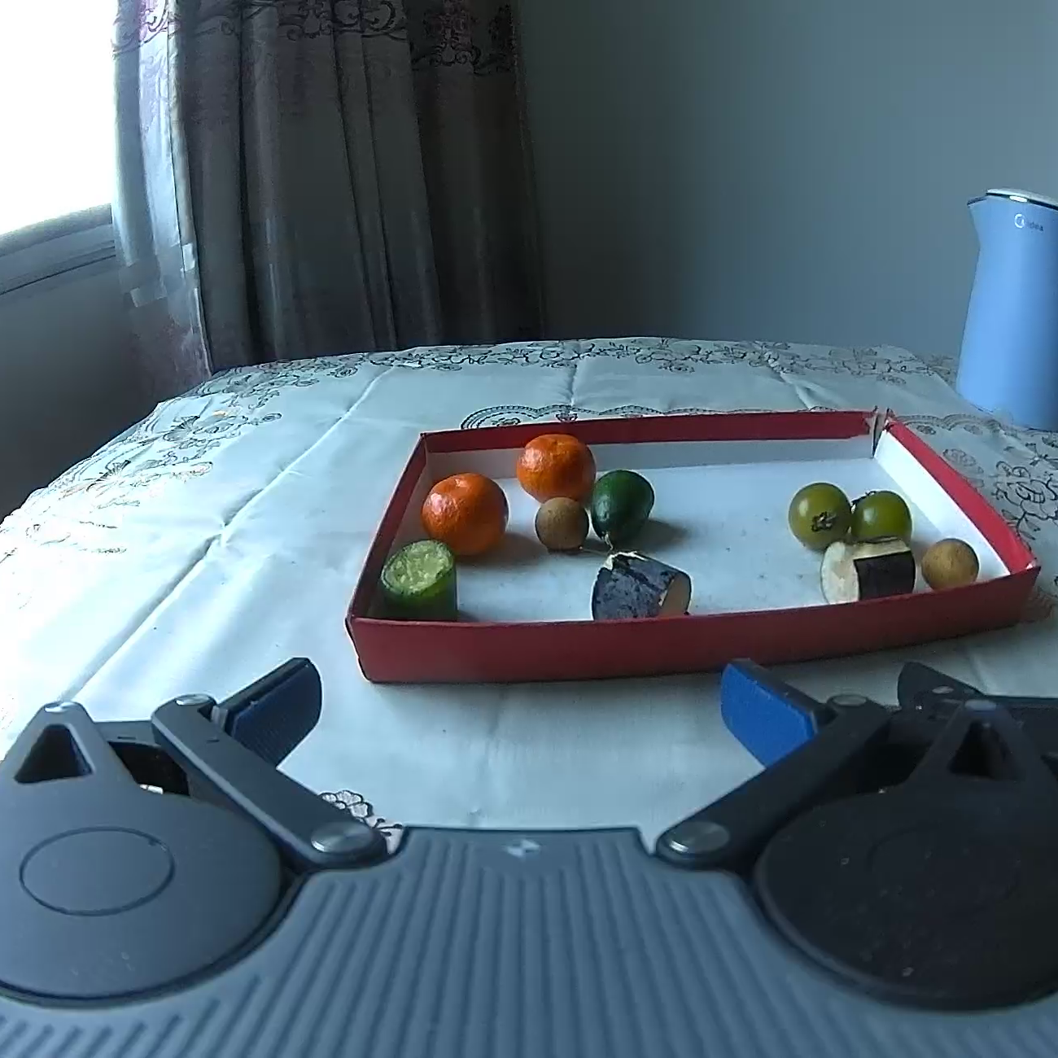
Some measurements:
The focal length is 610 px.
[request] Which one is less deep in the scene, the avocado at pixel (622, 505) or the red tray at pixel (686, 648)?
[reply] The red tray.
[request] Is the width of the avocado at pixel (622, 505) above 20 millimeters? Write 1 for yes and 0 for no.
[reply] 1
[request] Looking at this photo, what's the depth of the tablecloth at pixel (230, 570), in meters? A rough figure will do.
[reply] Approximately 0.32 meters.
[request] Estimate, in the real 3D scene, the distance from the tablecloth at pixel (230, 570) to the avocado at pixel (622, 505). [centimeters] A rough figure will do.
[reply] Approximately 22 centimeters.
